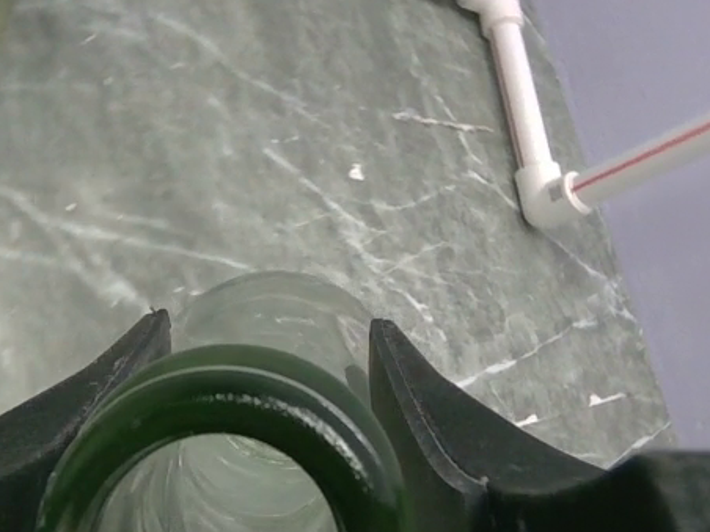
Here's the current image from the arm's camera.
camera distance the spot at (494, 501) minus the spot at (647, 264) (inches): -21
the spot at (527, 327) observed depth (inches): 20
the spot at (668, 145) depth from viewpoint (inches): 18
